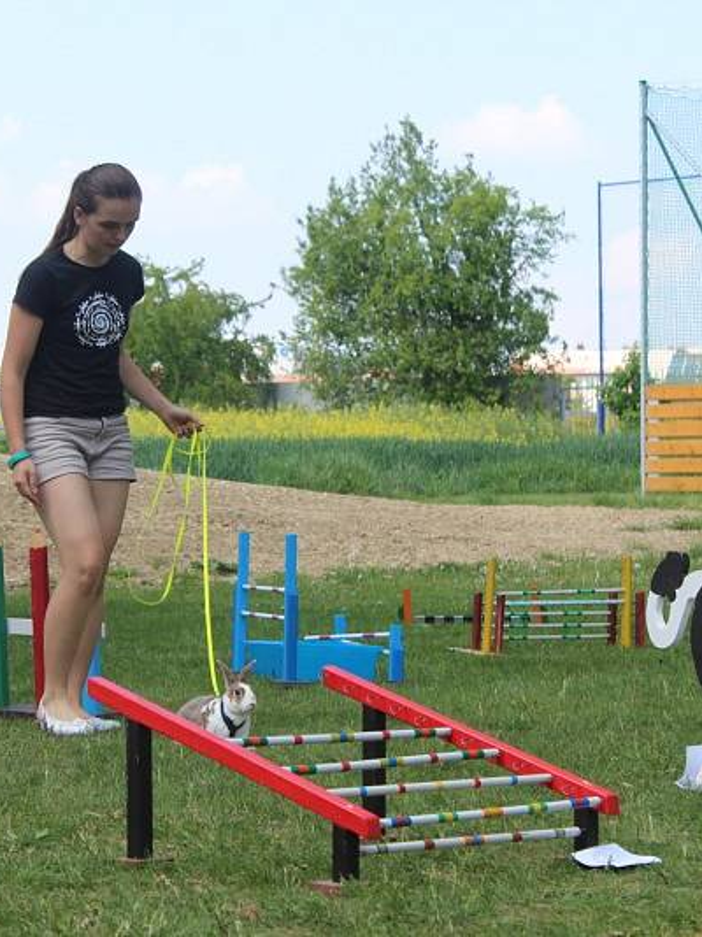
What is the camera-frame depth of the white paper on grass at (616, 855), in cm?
472.3
